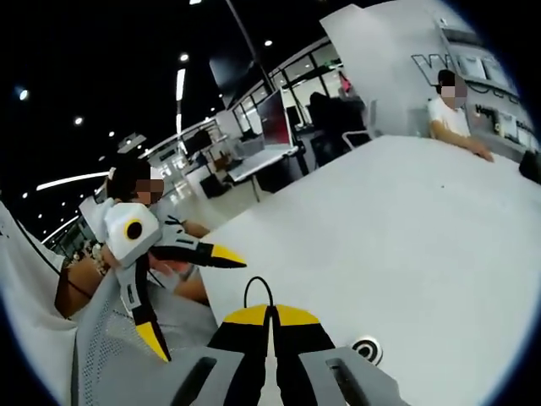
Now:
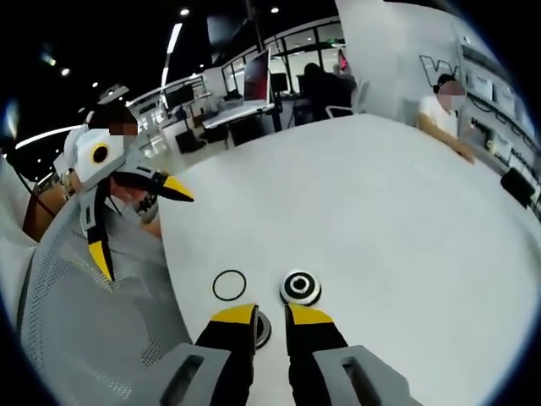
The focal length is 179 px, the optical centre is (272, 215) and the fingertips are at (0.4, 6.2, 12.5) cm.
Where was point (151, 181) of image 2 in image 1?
[195, 252]
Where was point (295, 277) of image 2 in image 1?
[360, 346]
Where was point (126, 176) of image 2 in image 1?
[166, 249]
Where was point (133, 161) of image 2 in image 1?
[171, 233]
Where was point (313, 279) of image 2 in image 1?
[375, 345]
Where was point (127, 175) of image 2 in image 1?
[167, 248]
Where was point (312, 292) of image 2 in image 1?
[375, 356]
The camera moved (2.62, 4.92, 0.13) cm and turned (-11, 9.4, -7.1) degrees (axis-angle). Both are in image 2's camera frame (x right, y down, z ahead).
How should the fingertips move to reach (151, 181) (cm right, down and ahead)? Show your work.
In image 1: (195, 252)
Lens distortion: too large to triangulate
Estimated depth ~ 19.4 cm
Right of the camera ~ -15.9 cm
Down from the camera ~ -4.5 cm
From the fingertips = (right, down, depth) - fingertips = (-15.9, -4.5, 19.4) - (0.4, 6.2, 12.5) = (-16.3, -10.7, 6.9) cm
Is that point where the fingertips would close? no
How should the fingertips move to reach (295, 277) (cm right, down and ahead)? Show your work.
In image 1: (360, 346)
Lens distortion: too large to triangulate
Estimated depth ~ 17.4 cm
Right of the camera ~ 2.3 cm
Down from the camera ~ 6.3 cm
From the fingertips = (right, down, depth) - fingertips = (2.3, 6.3, 17.4) - (0.4, 6.2, 12.5) = (1.9, 0.1, 4.9) cm
Is that point where the fingertips would close? no
